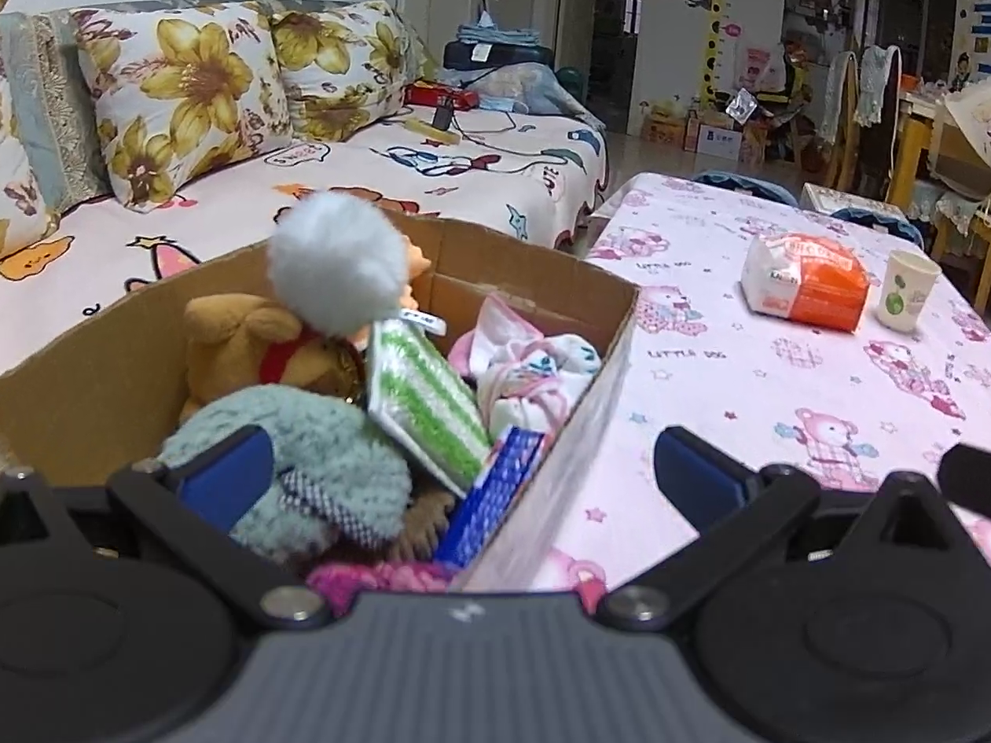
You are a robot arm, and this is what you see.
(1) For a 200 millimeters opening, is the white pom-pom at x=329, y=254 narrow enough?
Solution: yes
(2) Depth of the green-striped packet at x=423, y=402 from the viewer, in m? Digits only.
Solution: 0.226
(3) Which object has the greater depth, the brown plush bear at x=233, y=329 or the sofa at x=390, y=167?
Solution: sofa
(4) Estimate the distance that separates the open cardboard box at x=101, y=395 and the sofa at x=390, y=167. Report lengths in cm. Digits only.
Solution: 101.1
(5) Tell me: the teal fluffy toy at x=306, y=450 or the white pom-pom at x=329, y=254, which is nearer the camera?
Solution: teal fluffy toy
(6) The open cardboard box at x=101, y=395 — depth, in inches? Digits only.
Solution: 8.8
